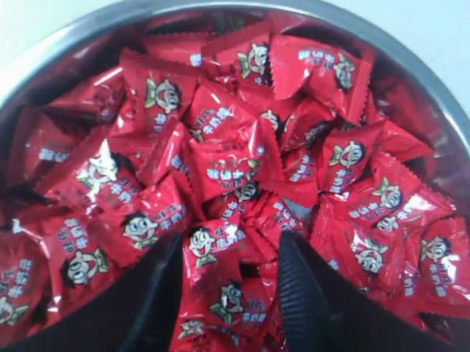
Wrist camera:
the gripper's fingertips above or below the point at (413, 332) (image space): above
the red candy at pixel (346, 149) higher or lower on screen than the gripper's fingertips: higher
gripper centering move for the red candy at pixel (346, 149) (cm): 5.0 to the right; 2.1 up
